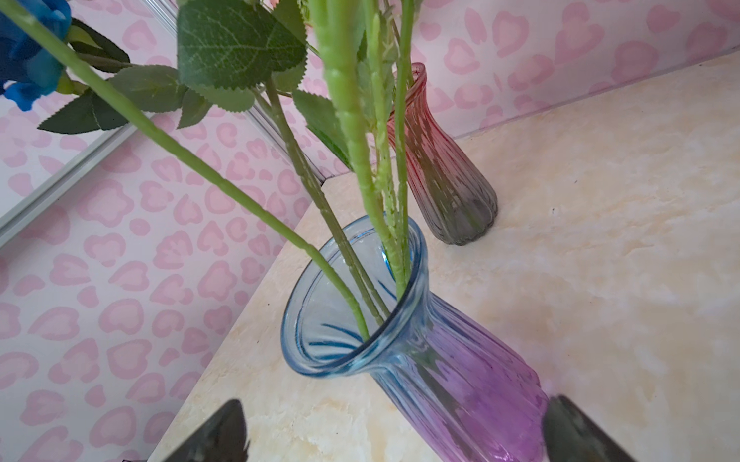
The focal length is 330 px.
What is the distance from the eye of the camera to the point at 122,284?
71.1cm

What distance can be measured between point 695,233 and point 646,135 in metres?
0.150

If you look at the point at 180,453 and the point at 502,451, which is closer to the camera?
the point at 180,453

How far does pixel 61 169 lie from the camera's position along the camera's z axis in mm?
627

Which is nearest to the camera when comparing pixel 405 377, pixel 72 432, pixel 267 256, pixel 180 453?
pixel 180 453

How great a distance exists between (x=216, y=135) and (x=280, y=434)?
667 millimetres

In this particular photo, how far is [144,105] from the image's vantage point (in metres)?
0.248

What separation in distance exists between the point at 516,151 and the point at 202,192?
0.703 metres

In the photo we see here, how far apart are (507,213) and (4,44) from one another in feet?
1.542

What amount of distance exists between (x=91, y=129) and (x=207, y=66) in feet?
0.674

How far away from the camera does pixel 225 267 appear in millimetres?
846

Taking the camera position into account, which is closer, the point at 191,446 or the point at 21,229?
the point at 191,446

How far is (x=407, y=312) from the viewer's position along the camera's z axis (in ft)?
0.509

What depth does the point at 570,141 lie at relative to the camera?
1.486ft

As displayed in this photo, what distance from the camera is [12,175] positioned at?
61.7 centimetres

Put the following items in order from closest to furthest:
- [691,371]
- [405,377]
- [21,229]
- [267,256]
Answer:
[405,377] → [691,371] → [21,229] → [267,256]

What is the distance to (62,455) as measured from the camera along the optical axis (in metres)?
0.637

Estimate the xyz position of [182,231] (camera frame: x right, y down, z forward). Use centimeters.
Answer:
(-42.2, 0.0, 79.0)

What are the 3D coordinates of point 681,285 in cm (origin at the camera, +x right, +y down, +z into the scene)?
(26.9, 4.4, 26.8)

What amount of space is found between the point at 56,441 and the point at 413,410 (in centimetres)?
75.5

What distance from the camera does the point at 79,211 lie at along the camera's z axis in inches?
26.53

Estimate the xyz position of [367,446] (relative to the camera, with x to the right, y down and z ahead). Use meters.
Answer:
(-0.001, 0.222, 0.370)

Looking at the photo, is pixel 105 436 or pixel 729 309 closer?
pixel 729 309
